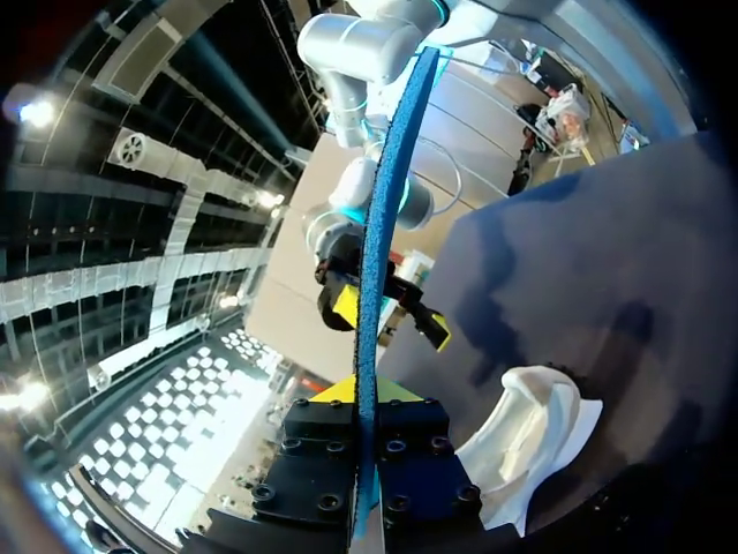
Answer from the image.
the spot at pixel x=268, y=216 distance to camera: 7.14 m.
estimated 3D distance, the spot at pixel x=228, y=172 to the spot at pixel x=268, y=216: 2.28 m.
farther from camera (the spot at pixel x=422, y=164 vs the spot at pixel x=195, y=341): The spot at pixel x=195, y=341.
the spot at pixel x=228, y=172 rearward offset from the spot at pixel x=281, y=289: 2.55 m.
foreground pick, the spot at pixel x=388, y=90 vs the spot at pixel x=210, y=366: The spot at pixel x=388, y=90.
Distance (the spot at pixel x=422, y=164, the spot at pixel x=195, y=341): 8.11 m.
